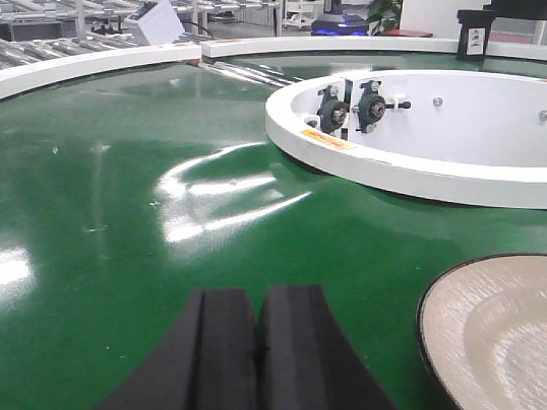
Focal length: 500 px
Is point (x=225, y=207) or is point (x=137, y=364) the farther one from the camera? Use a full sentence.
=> Ranking point (x=225, y=207) and point (x=137, y=364) by depth, the farther comes out as point (x=225, y=207).
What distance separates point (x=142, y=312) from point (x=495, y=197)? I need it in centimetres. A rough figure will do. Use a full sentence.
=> The distance of point (x=142, y=312) from point (x=495, y=197) is about 37 cm.
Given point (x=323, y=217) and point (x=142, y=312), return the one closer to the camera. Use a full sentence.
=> Of point (x=323, y=217) and point (x=142, y=312), the lower depth value goes to point (x=142, y=312).
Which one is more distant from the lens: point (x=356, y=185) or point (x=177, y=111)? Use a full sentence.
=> When point (x=356, y=185) and point (x=177, y=111) are compared by camera distance, the farther is point (x=177, y=111).
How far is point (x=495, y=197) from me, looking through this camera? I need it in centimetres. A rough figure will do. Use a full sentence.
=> The distance between the lens and point (x=495, y=197) is 53 cm.
